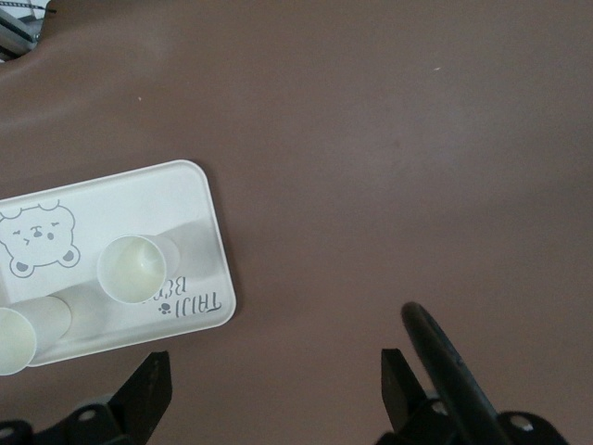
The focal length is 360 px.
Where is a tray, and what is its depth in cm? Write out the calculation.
Location: (190, 198)
Edges: (82, 182), (120, 347)
Span in the image = sqrt((120 - 82)^2 + (347 - 182)^2) = 169 px
True span ≈ 22.4 cm
Depth = focal length * true span / span in the image = 360 * 22.4 / 169 = 47.7 cm
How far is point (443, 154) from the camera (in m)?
0.466
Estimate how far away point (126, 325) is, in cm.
47.6
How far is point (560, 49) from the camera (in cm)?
45.7
